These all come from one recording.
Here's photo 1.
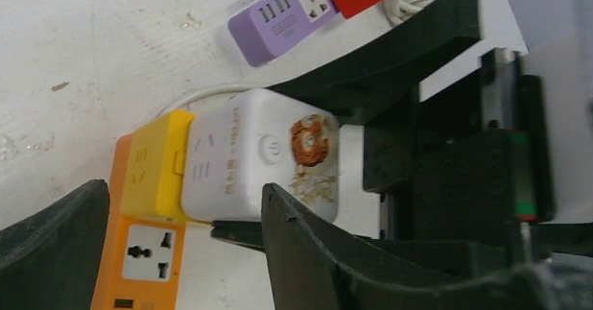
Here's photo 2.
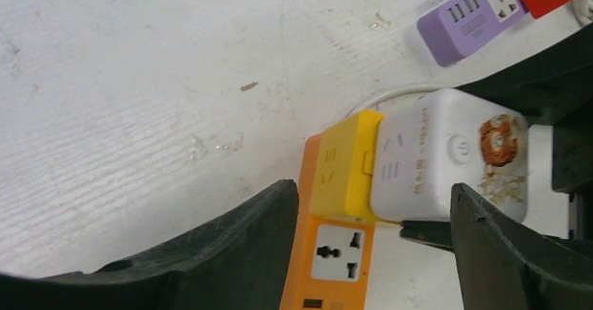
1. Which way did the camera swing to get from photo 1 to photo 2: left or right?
left
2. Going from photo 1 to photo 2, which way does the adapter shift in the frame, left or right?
right
